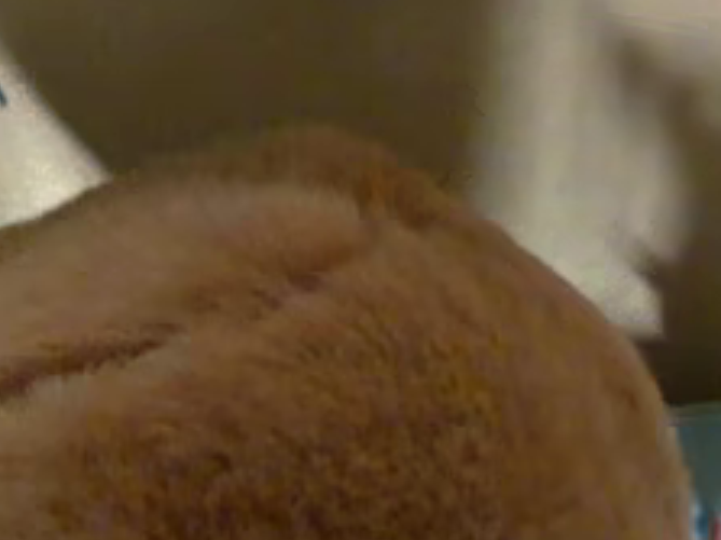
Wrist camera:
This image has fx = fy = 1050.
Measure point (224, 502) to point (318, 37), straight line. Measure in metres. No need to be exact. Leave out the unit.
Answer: 0.12
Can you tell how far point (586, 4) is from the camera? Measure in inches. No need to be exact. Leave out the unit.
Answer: 7
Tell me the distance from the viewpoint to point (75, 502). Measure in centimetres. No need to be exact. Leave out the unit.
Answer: 6
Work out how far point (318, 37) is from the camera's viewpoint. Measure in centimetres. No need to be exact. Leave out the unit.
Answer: 17
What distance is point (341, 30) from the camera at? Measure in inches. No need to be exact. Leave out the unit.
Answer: 7
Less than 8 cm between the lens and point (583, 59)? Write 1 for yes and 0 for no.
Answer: 0
